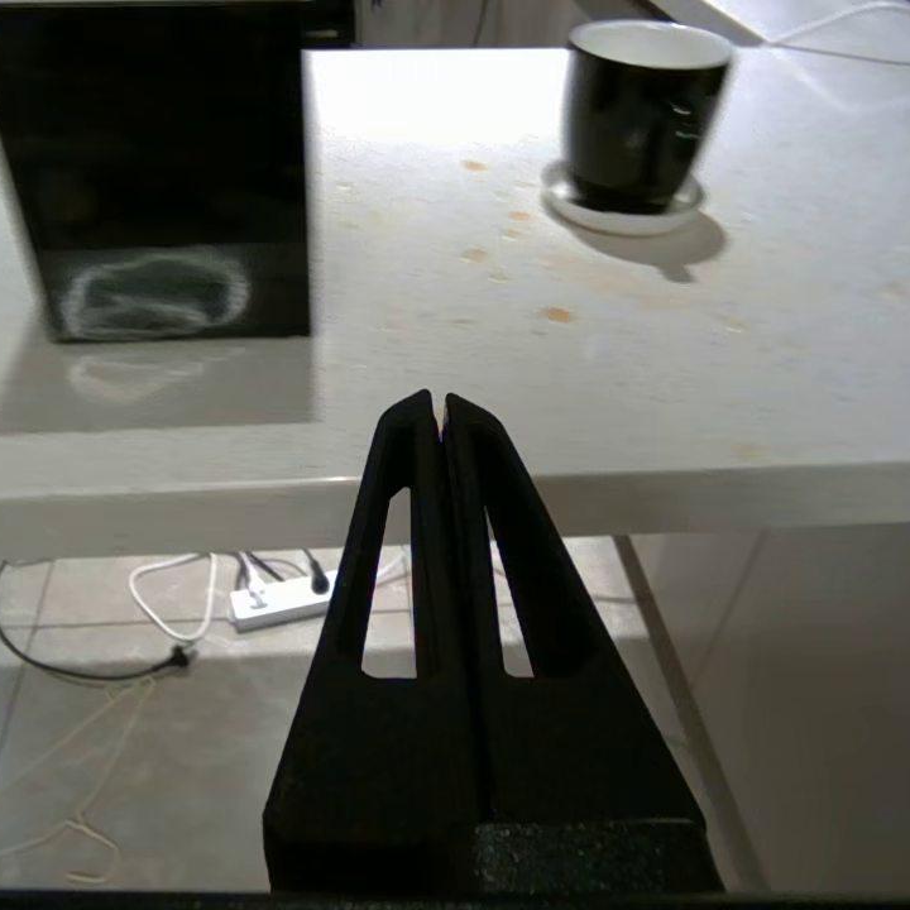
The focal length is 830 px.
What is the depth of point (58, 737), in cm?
124.0
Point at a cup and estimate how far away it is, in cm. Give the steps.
Position in the image: (650, 67)
Endpoints: (565, 112), (710, 121)
Size in pixels = √((710 − 565)² + (121 − 112)²) = 145 px
Actual size ≈ 8.3 cm
Distance = focal length × actual size ÷ size in pixels = 830 × 8.3 ÷ 145 = 47.5 cm
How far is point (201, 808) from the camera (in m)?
1.162
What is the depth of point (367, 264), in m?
0.489
